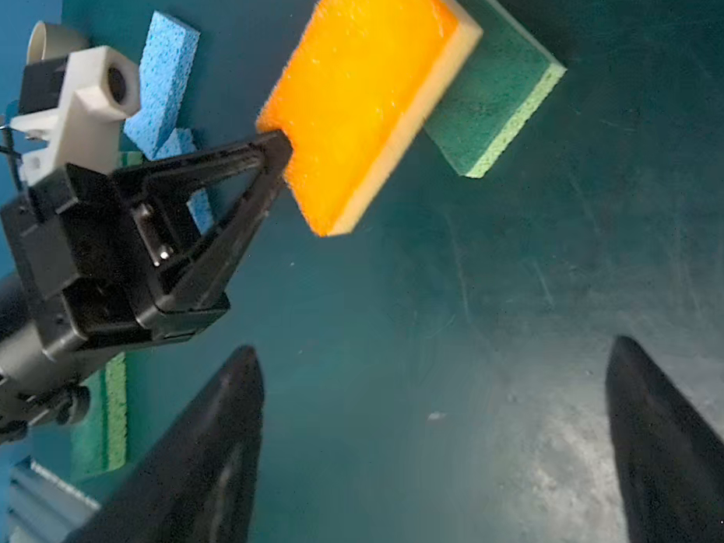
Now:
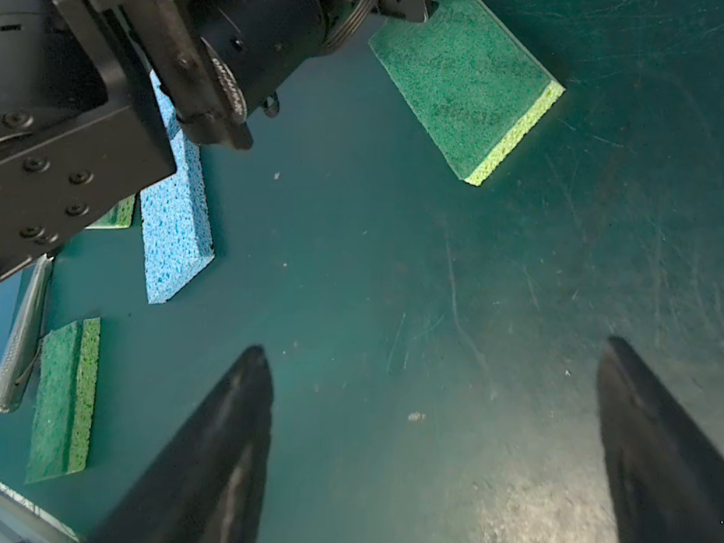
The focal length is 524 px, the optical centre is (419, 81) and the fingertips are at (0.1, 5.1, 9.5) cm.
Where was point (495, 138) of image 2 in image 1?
[495, 129]
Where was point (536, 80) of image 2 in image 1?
[534, 64]
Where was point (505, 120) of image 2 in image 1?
[503, 110]
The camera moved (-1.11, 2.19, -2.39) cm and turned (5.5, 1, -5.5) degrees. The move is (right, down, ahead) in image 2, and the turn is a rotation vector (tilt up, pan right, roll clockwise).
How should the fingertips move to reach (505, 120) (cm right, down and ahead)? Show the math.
Match in image 1: (503, 110)
Lens distortion: small
With the camera's turn undone = (503, 110) rotated by (-5.5, -1, 5.5) degrees = (489, 168)
Shift in y = 168 - 120 = 48 px
Pixels from centre = 168 - 81 = 87 px
Depth = (focal length * move down - pixels from centre * move ahead) / shift = (524 * 2.19 - 87 * (-2.39)) / 48 = (1147.56 - (-207.93)) / 48 = 1355.49 / 48 = 28.2 cm
Right of the camera = (x - centre x) * depth / focal length = (505 - 419) * 28.2 / 524 = 4.6 cm
Down from the camera = (y - centre y) * depth / focal length = (120 - 81) * 28.2 / 524 = 2.1 cm
Offset = (right, down, depth) - fingertips = (4.6, 2.1, 28.2) - (0.1, 5.1, 9.5) = (4.5, -3.0, 18.7) cm
Is that point where the fingertips would close? no
